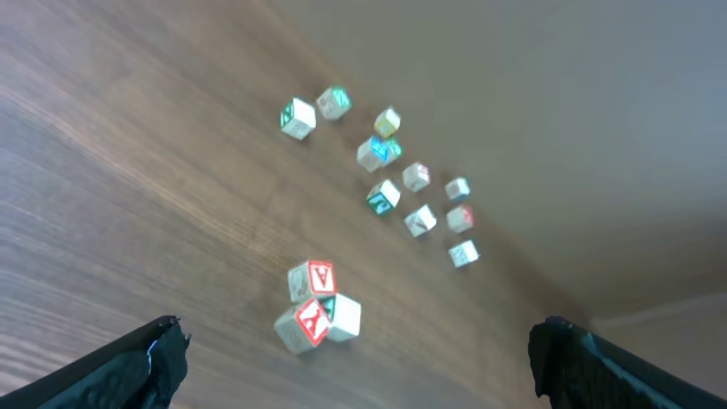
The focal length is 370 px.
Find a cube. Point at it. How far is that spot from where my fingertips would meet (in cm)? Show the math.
Where the fingertips would meet: pixel (360, 336), depth ≈ 9.5 cm
Cube: pixel (299, 113), depth ≈ 41.4 cm
Ahead = object depth - fingertip depth = 41.4 - 9.5 = 31.9 cm
Right of the fingertips ≈ -7.2 cm
Down from the fingertips ≈ -13.8 cm
Distance = sqrt(ahead^2 + right^2 + down^2) = sqrt(31.9^2 + (-7.2)^2 + (-13.8)^2) = 35.5 cm
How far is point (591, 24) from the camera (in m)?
0.486
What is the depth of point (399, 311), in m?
0.427
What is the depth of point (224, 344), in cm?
26.8
